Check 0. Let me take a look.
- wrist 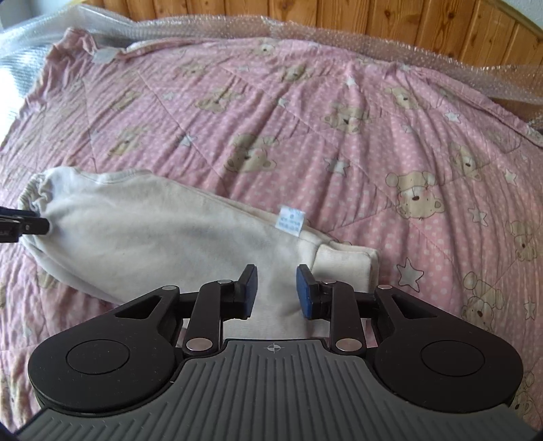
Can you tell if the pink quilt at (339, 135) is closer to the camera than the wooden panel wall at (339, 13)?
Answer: yes
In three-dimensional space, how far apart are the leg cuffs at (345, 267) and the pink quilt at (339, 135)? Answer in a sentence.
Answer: Measured point to point, the leg cuffs at (345, 267) and the pink quilt at (339, 135) are 17.4 centimetres apart.
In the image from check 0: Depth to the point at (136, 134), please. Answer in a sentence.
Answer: The z-distance from the camera to the point at (136, 134) is 28.3 centimetres.
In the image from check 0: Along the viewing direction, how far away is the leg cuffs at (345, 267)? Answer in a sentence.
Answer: Measured from the camera, the leg cuffs at (345, 267) are 14.9 centimetres away.
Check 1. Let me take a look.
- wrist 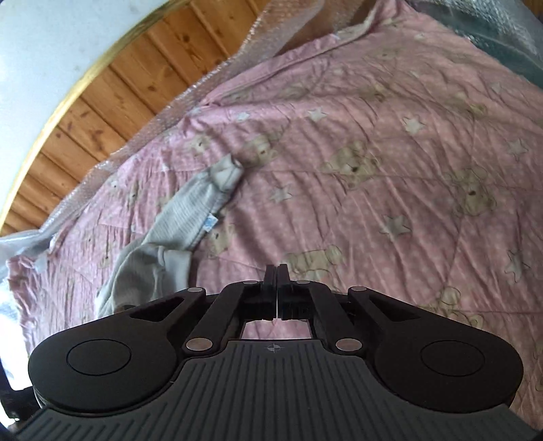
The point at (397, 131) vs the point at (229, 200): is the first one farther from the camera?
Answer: no
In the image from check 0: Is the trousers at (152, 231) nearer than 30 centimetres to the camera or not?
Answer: yes
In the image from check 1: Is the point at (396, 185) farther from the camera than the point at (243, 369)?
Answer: yes
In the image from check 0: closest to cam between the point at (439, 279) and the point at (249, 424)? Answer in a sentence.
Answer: The point at (439, 279) and the point at (249, 424) differ in depth, and the closer of them is the point at (249, 424).
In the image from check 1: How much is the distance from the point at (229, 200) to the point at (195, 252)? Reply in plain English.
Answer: Straight-line distance, the point at (229, 200) to the point at (195, 252): 8.1 centimetres.
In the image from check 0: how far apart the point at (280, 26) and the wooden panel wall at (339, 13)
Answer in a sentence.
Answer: distance from the point at (280, 26) to the wooden panel wall at (339, 13) is roughly 11.2 centimetres
